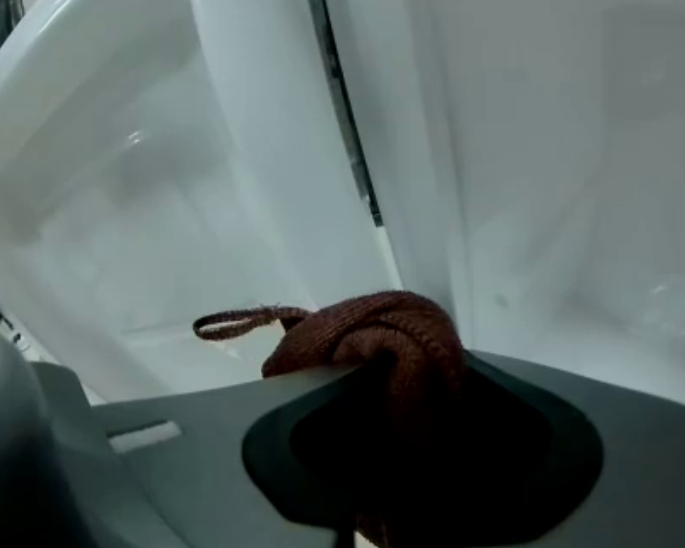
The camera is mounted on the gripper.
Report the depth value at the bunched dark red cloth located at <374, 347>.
Its depth is about 9 cm.
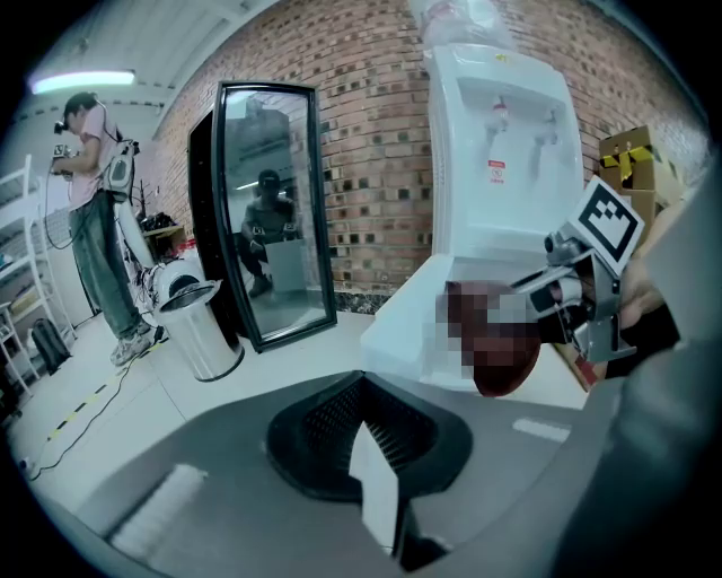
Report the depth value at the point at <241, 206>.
Its depth is about 46 cm.
